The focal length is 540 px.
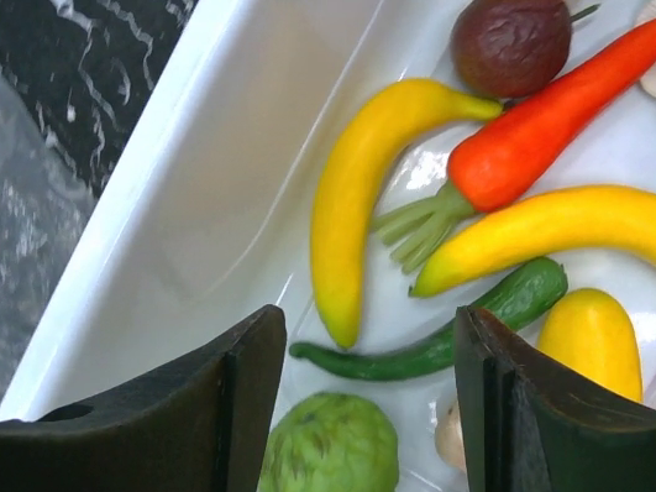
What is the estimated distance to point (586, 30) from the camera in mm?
283

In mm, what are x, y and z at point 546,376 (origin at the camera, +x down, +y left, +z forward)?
(22, -37, 87)

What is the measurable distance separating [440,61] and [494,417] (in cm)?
25.1

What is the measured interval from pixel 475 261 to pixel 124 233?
0.167 metres

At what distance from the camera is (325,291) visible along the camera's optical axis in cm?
28.6

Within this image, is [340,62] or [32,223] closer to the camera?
[340,62]

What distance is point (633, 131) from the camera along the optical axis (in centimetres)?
27.8

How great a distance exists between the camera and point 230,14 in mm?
178

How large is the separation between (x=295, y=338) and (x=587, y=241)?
0.171 m

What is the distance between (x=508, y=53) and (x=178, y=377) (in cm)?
22.1

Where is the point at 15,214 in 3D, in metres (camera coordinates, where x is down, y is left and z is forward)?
(-0.020, 0.195, 0.363)

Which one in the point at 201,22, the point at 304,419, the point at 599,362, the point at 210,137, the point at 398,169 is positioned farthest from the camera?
the point at 398,169

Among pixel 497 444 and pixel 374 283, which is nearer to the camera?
pixel 497 444

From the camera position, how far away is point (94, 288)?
0.625ft

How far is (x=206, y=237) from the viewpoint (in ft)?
0.796

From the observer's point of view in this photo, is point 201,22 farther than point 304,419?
No

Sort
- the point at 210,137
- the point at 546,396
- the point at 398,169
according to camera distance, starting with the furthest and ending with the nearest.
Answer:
1. the point at 398,169
2. the point at 210,137
3. the point at 546,396

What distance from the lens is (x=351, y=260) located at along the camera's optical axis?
0.932 feet

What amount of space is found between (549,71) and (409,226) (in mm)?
106

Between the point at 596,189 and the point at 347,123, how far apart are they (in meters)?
0.137

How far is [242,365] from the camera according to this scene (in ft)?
0.351

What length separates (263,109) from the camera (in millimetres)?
227

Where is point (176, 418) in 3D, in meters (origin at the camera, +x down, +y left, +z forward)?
(0.024, 0.021, 0.076)
